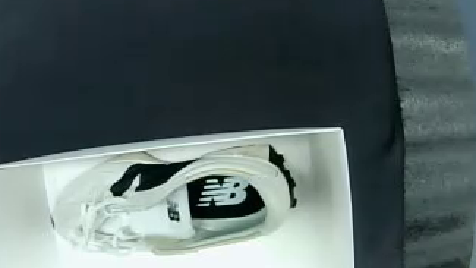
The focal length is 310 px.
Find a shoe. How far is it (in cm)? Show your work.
Position in the image: (139, 201)
Endpoints: (170, 162), (176, 253)
Apparent size = √((176 - 170)² + (253 - 162)²) = 91 px
Actual size ≈ 8.9 cm
Distance = focal length × actual size / apparent size = 310 × 8.9 / 91 = 30.3 cm
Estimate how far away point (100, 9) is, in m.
0.35
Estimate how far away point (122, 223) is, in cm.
29.7
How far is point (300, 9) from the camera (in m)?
0.33
